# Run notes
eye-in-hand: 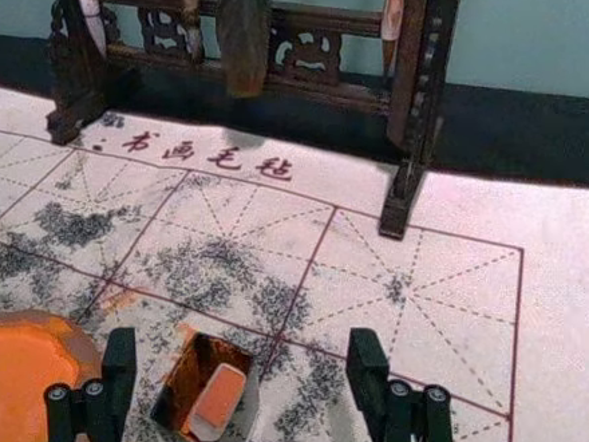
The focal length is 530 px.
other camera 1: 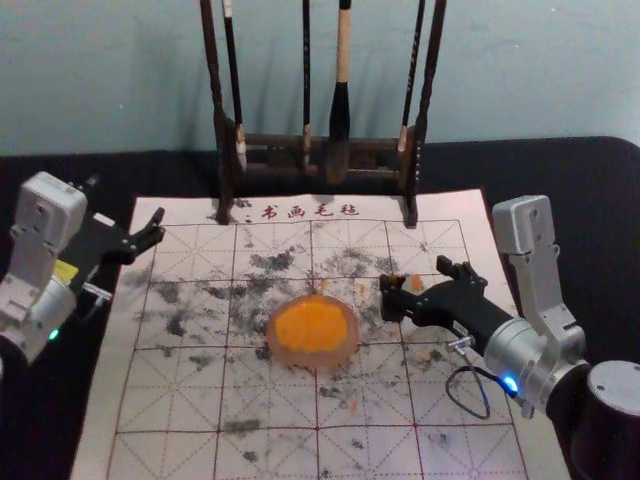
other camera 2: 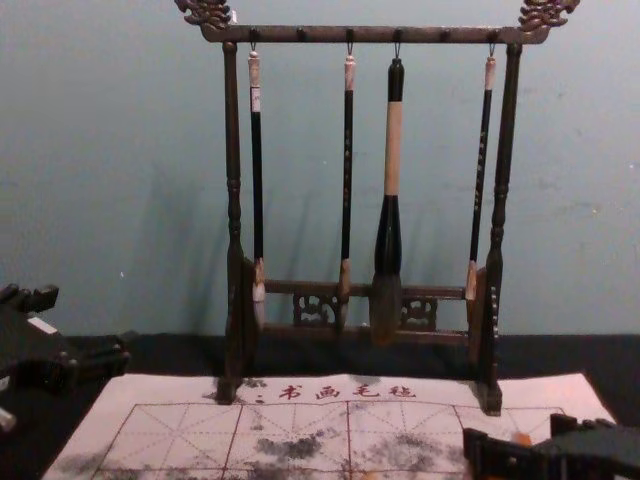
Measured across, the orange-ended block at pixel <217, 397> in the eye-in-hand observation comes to 0.012 m.
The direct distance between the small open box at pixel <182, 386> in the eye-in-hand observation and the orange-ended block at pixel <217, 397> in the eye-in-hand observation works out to 0.042 m.
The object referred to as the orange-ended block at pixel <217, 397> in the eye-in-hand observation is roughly 0.025 m long.
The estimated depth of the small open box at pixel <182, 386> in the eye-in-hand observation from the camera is 0.200 m.
